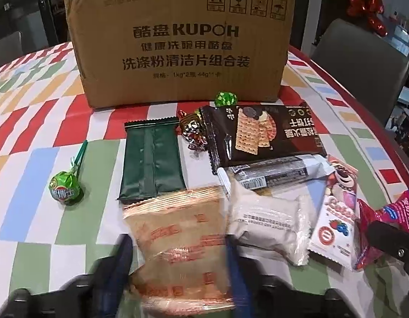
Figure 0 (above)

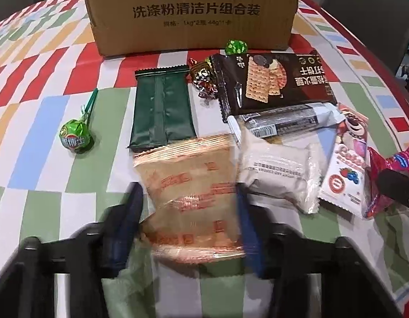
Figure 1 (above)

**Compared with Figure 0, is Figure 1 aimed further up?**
no

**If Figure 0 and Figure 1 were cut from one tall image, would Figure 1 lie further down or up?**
down

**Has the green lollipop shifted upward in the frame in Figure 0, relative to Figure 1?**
no

